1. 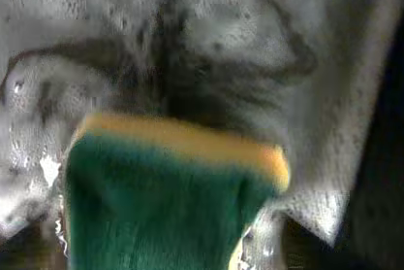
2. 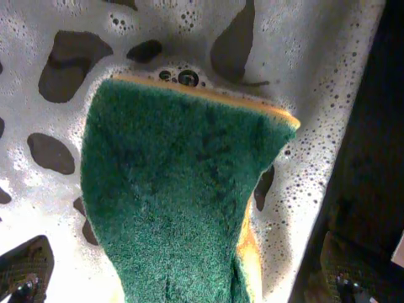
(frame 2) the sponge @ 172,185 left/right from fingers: left by 4 mm
